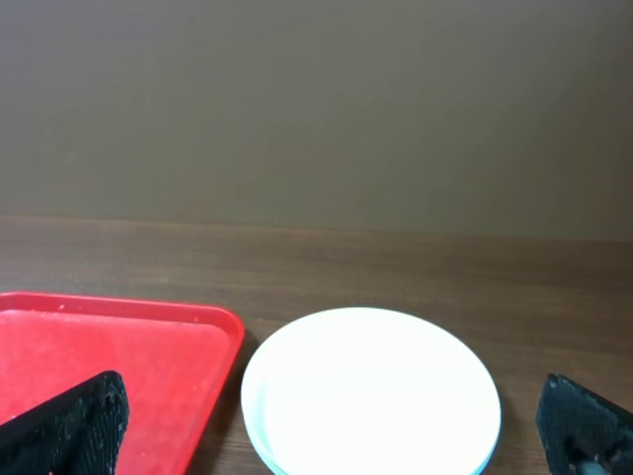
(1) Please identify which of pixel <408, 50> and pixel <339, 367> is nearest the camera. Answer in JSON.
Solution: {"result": "pixel <339, 367>"}
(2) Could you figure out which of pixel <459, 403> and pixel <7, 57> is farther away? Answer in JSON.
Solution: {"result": "pixel <7, 57>"}
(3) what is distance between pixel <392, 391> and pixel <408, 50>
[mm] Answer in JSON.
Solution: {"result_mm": 387}
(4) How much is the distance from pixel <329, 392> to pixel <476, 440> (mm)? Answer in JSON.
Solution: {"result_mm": 113}
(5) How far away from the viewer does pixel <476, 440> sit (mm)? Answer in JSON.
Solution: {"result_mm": 285}
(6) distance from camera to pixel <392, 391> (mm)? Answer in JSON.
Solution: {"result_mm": 338}
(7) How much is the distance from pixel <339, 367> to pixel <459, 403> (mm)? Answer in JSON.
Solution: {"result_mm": 100}
